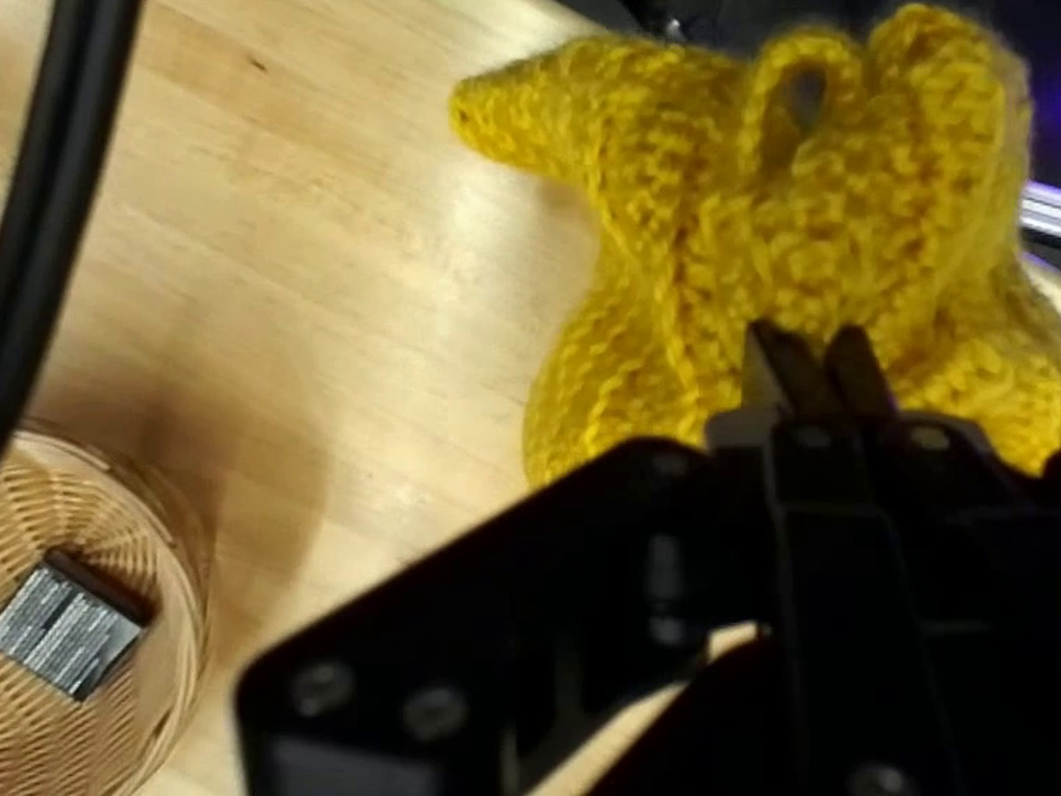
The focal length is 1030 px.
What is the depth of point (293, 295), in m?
0.416
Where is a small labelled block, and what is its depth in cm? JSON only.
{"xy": [64, 626], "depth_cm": 38.3}
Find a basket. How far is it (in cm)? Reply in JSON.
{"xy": [186, 585], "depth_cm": 34.4}
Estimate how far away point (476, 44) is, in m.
0.405
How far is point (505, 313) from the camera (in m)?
0.417
